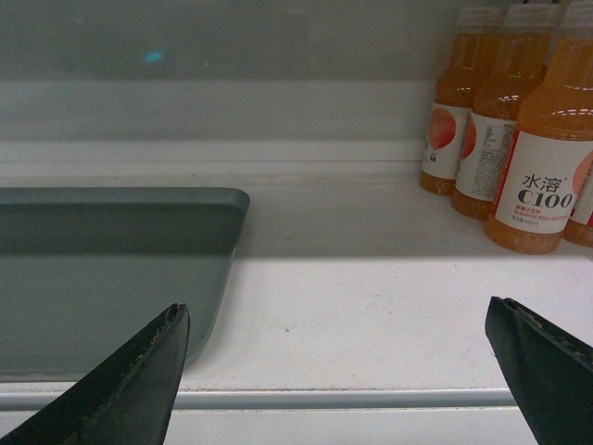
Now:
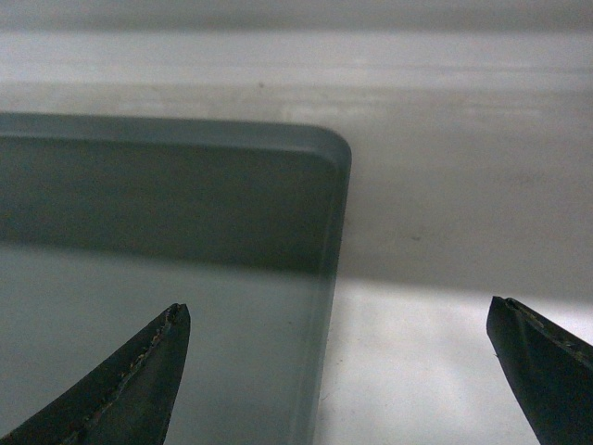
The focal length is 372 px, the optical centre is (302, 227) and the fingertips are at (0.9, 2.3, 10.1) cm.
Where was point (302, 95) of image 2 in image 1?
[222, 179]
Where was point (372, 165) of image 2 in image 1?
[263, 208]
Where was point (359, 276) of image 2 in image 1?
[252, 255]
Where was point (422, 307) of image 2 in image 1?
[289, 265]
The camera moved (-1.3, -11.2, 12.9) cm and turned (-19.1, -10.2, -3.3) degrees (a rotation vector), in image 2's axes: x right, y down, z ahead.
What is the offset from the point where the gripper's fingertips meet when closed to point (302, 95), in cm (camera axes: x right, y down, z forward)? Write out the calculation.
Same point in image 1: (222, 179)
Lens distortion: small
With the camera's turn undone = (222, 179) rotated by (19.1, 10.2, 3.3) degrees = (292, 41)
Parallax in y = 41 - 95 = -54 px
Pixels from centre = 41 - 227 = -186 px
Depth = (focal length * move down - pixels from centre * move ahead) / parallax = (372 * (-11.2) - (-186) * 12.9) / (-54) = (-4166.4 - (-2399.4)) / (-54) = -1767 / (-54) = 32.7 cm
Right of the camera ~ 0.0 cm
Down from the camera ~ -11.8 cm
From the fingertips = (right, down, depth) - fingertips = (0.0, -11.8, 32.7) - (0.9, 2.3, 10.1) = (-0.9, -14.1, 22.6) cm
Between the fingers? no
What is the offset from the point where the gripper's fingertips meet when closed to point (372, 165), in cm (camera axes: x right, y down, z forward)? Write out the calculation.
Same point in image 1: (263, 208)
Lens distortion: small
With the camera's turn undone = (263, 208) rotated by (19.1, 10.2, 3.3) degrees = (335, 76)
Parallax in y = 76 - 165 = -89 px
Pixels from centre = 76 - 227 = -151 px
Depth = (focal length * move down - pixels from centre * move ahead) / parallax = (372 * (-11.2) - (-151) * 12.9) / (-89) = (-4166.4 - (-1947.9)) / (-89) = -2218.5 / (-89) = 24.9 cm
Right of the camera = (x - centre x) * depth / focal length = (372 - 302) * 24.9 / 372 = 4.7 cm
Down from the camera = (y - centre y) * depth / focal length = (165 - 227) * 24.9 / 372 = -4.1 cm
From the fingertips = (right, down, depth) - fingertips = (4.7, -4.1, 24.9) - (0.9, 2.3, 10.1) = (3.8, -6.4, 14.8) cm
Between the fingers? no
